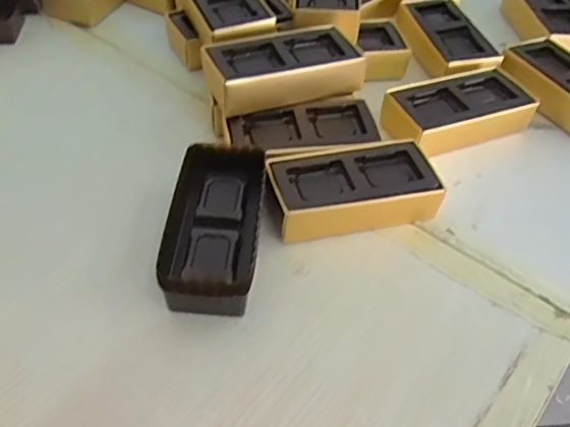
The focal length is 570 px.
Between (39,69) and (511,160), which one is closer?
(511,160)

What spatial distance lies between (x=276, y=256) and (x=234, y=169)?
68mm

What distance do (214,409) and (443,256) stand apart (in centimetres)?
18.4

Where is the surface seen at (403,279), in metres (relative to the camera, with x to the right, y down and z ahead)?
(0.079, 0.044, 0.379)

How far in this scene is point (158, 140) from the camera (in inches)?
18.14

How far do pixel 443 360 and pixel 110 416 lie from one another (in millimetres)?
193

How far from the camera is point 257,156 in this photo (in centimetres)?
39.3

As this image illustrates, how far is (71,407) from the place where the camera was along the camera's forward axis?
316 millimetres

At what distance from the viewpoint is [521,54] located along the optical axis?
0.509 meters

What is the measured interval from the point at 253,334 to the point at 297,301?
0.038m

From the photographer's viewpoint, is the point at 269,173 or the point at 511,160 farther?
the point at 511,160

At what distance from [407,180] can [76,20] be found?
377 millimetres

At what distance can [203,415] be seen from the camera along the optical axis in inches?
12.29

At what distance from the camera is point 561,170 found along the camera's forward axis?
46.1 centimetres

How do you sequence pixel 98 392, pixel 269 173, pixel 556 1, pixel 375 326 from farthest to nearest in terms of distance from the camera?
pixel 556 1
pixel 269 173
pixel 375 326
pixel 98 392

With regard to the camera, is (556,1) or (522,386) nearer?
(522,386)

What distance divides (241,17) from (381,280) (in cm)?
25.5

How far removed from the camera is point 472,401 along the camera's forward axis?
32.1 centimetres

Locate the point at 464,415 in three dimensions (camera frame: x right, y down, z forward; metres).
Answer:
(0.100, 0.112, 0.316)

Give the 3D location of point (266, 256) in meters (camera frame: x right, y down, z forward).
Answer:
(-0.013, 0.029, 0.388)

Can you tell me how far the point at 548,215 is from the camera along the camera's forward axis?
1.394ft

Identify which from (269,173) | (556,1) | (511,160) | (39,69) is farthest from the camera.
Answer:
(556,1)

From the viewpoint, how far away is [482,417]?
31.5 centimetres
